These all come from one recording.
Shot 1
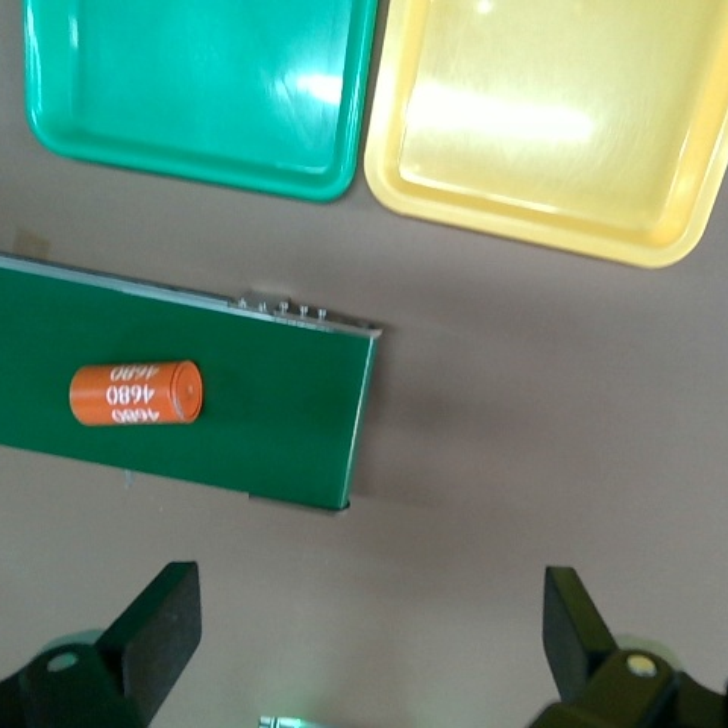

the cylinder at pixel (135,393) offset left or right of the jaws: Left: 19.4 cm.
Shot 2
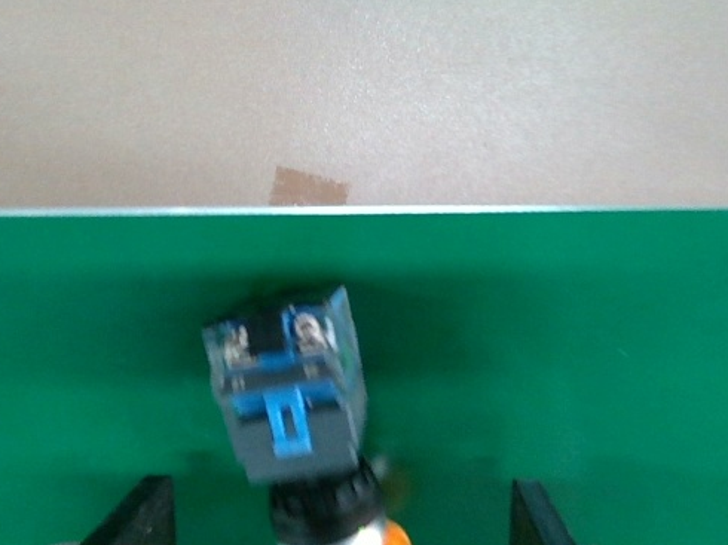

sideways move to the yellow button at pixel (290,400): Left: 1.2 cm.
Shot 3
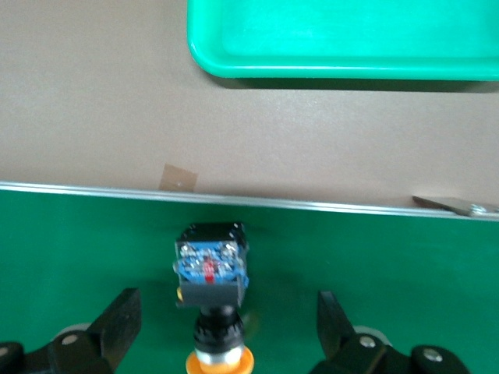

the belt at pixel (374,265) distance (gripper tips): 8.4 cm.
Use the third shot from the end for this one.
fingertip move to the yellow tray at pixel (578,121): Right: 13.9 cm / up: 21.4 cm / forward: 31.4 cm.
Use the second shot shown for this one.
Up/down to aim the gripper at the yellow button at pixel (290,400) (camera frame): Up.
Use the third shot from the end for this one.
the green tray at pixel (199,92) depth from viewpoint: 45.5 cm.
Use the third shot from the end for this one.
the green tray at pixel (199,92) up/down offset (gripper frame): Up: 23.9 cm.
